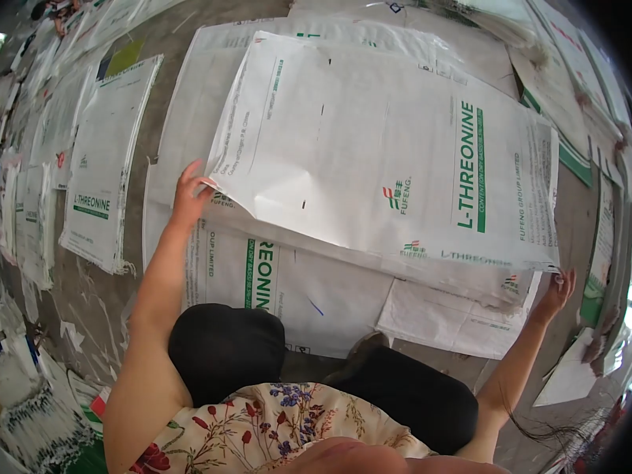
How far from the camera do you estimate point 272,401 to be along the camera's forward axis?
232 millimetres

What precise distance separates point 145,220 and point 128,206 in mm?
117

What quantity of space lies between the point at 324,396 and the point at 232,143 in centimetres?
58.6

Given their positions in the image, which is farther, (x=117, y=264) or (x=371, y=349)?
(x=117, y=264)

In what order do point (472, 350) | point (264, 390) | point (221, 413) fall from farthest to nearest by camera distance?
point (472, 350)
point (264, 390)
point (221, 413)

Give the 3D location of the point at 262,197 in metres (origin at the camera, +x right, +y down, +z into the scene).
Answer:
(-0.119, -0.090, 0.531)

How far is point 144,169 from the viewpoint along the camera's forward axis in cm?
67.0

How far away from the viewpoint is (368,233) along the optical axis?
0.562m

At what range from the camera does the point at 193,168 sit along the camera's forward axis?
0.473 meters

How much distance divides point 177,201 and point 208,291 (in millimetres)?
330

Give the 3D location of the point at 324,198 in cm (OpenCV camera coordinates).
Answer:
(1.9, -9.1, 56.9)

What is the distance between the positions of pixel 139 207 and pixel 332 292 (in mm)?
705

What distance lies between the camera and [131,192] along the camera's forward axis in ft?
2.248

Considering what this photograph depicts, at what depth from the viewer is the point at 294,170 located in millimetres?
571

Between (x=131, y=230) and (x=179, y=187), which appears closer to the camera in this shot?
(x=179, y=187)

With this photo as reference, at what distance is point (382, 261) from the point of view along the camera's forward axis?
1.851 feet

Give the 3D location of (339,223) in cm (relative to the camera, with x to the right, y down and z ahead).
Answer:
(5.4, -3.2, 56.7)

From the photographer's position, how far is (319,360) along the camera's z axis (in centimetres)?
65.0

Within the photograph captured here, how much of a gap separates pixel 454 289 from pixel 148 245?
94.9 cm

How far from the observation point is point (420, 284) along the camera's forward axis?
0.599 meters

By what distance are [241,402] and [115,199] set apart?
2.811ft

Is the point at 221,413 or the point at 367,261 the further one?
the point at 367,261

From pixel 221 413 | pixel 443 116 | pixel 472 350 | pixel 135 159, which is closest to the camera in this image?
pixel 221 413
